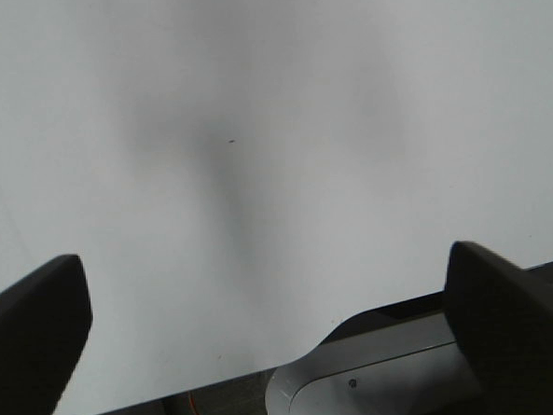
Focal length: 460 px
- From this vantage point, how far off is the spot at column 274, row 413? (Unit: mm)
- ~552 millimetres
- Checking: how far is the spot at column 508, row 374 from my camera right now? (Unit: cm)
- ~10.0 centimetres
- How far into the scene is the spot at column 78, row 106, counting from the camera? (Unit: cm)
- ~26.0 centimetres
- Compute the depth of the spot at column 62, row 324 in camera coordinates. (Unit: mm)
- ~107 millimetres
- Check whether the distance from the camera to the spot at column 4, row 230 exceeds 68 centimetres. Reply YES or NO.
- NO
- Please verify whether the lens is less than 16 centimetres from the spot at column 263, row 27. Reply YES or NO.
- NO
